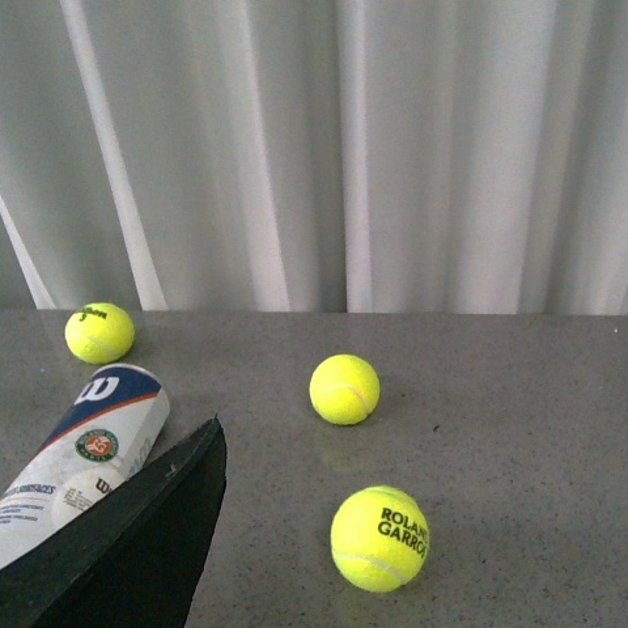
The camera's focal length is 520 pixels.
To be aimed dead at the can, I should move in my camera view down.
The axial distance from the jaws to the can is 8.8 in.
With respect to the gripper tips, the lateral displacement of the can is 9.2 in to the left.
